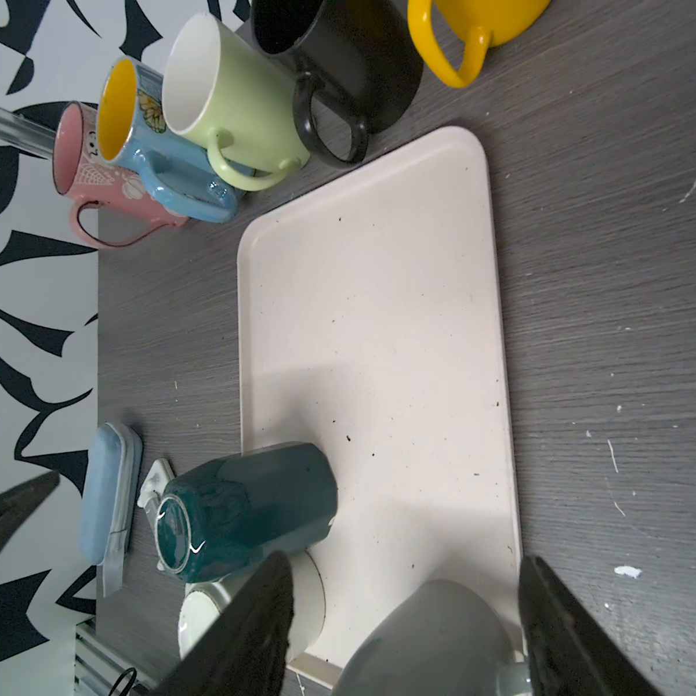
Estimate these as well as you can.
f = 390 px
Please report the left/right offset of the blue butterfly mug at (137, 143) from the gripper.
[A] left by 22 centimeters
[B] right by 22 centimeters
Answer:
A
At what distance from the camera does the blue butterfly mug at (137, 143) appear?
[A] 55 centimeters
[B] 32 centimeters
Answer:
B
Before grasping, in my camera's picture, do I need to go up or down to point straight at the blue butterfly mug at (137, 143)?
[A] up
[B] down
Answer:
A
